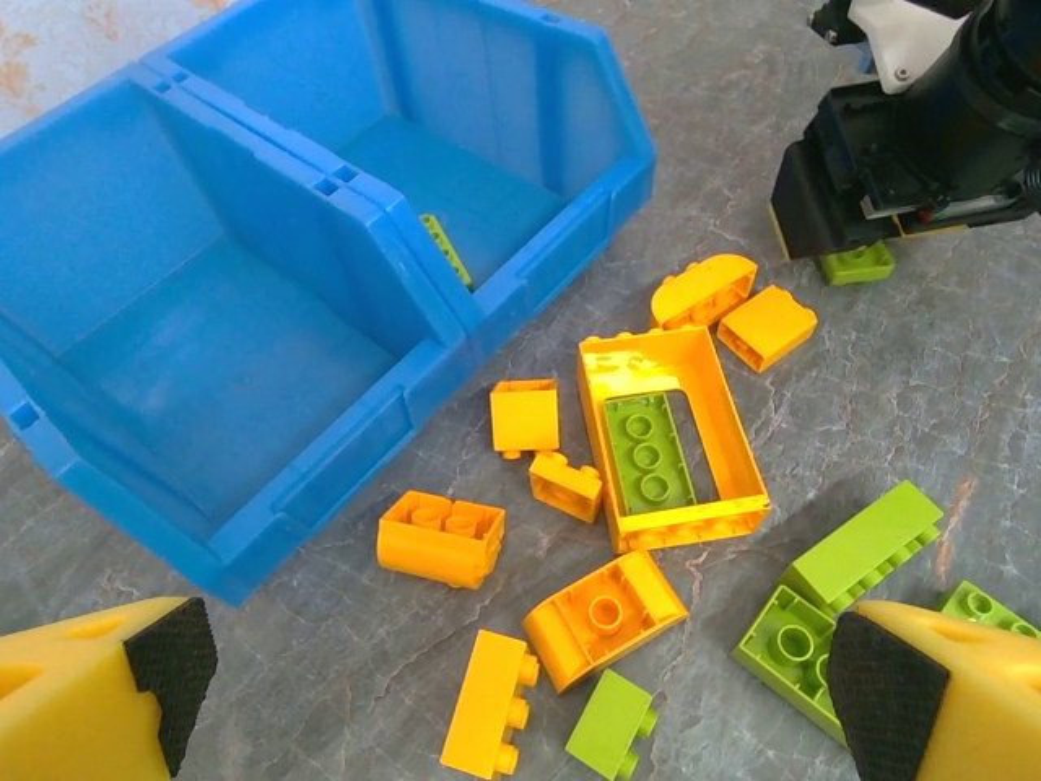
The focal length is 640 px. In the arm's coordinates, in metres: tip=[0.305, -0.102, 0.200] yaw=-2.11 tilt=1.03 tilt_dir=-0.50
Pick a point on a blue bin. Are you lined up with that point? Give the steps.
Blue bin: pixel (409, 326)
Spot straight below the gripper: (559, 741)
Error right in the picture ≈ -0.064 m
Error up in the picture ≈ 0.171 m
Picture right, in the arm's axes = (cos(yaw), sin(yaw)) = (cos(-2.11), sin(-2.11)) = (-0.513, -0.858)
Picture up, in the arm's axes = (-sin(yaw), cos(yaw)) = (0.858, -0.513)
Move = error right × picture right + error up × picture up = -0.064 × (-0.513, -0.858) + 0.171 × (0.858, -0.513) = (0.180, -0.033) m
Goal = tip + move = (0.305, -0.102) + (0.180, -0.033) = (0.485, -0.135) m
Length of the move = √(0.180² + (-0.033)²) = 0.183 m
Lined up (within 0.02 m)? 0.183 ≥ 0.02, so no
